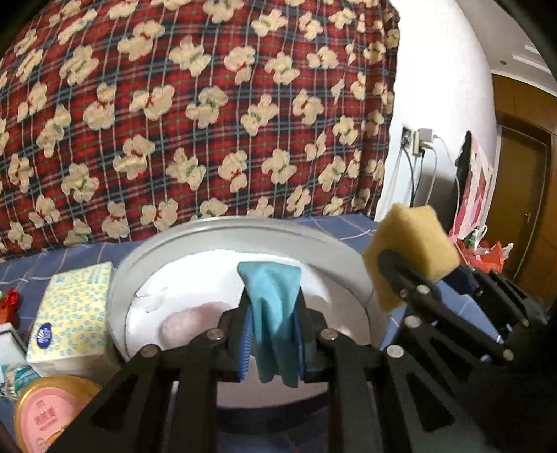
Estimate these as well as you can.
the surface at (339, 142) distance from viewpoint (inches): 19.2
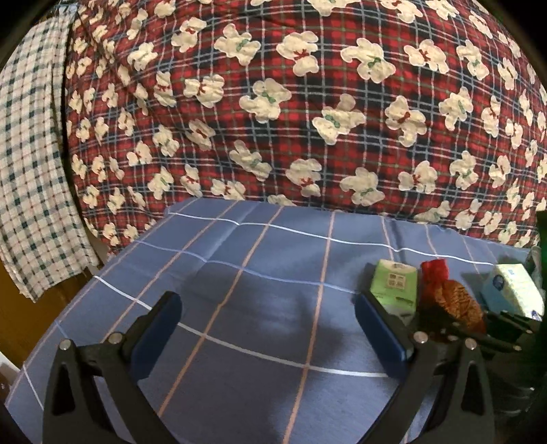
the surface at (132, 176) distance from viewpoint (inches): 17.2
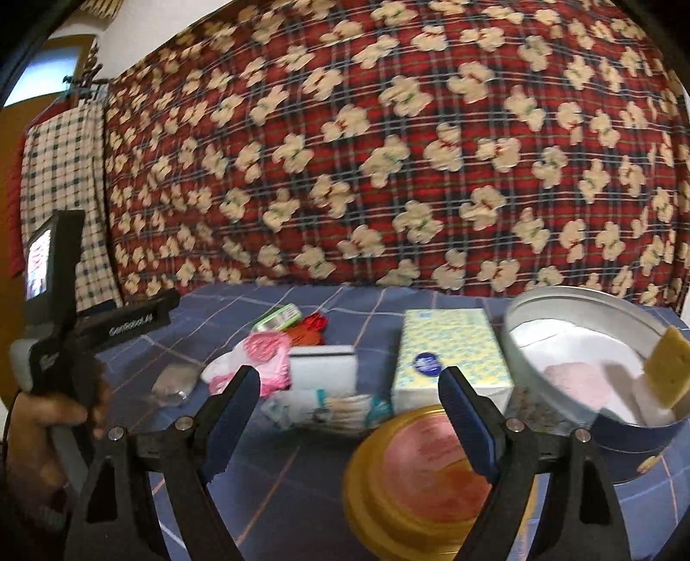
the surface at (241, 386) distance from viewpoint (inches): 3.7
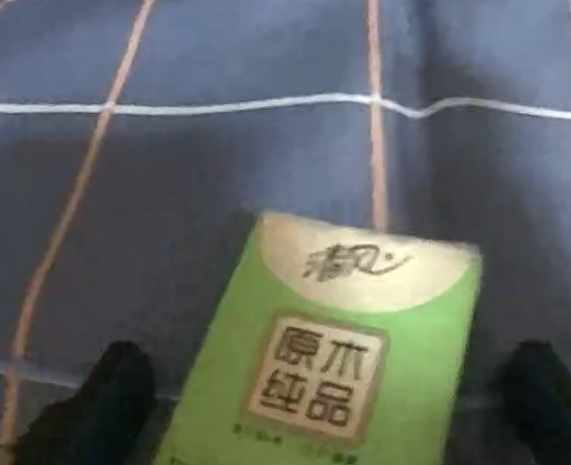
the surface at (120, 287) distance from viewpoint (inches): 5.3
